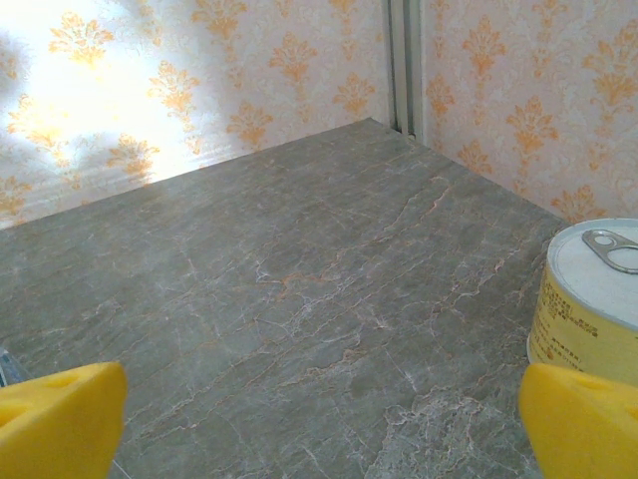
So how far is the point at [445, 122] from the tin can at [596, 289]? 36.7 centimeters.
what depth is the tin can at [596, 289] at 15.4 centimeters.
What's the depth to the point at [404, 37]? 46.6 centimeters.
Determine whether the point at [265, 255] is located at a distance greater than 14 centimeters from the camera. Yes.
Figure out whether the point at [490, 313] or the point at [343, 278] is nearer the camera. The point at [490, 313].
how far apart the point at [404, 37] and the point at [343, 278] 34.0 centimeters.
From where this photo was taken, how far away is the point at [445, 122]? 48.0 centimeters.
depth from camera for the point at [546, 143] 34.7 centimeters.
